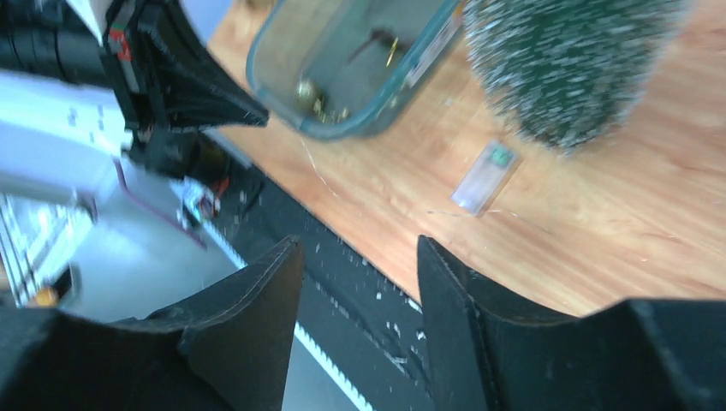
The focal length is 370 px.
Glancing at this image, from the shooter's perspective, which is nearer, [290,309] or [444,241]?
[290,309]

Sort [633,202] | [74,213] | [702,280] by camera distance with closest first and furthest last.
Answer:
[702,280]
[633,202]
[74,213]

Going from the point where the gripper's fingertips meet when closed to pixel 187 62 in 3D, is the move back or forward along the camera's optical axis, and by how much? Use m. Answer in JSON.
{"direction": "forward", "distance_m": 0.111}

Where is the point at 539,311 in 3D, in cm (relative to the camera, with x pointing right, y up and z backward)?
(3.7, -2.2, -7.5)

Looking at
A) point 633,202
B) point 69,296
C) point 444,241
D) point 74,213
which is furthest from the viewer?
point 74,213

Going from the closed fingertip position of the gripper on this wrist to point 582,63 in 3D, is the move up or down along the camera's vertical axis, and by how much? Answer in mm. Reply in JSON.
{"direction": "up", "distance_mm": 98}

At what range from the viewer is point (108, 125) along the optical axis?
1.482 feet

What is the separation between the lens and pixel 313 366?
0.438 metres

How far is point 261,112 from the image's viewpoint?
0.316 meters

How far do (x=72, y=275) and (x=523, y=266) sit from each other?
82.1cm

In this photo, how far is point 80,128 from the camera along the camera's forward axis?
442mm

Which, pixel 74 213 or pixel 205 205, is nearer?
pixel 205 205

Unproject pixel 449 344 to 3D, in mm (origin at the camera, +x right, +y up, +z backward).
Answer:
(24, -37, -96)

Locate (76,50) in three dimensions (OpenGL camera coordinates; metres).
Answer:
(-0.187, 0.101, -0.241)

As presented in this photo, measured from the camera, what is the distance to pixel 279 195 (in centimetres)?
53.1

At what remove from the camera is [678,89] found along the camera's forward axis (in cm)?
33.7

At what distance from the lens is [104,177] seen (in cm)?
76.4

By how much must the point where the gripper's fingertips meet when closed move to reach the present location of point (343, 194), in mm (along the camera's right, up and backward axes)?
(-14, 29, -333)

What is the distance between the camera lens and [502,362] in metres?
0.060

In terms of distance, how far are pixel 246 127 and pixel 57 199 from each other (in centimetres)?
44.4

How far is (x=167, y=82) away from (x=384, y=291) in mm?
298

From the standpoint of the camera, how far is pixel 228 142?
615 mm

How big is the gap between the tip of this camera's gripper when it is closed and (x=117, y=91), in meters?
0.213

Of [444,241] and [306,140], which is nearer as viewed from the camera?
[444,241]

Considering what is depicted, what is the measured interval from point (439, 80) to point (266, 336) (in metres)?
0.425

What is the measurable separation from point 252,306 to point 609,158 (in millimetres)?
380

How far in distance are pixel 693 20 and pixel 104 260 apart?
36.26 inches
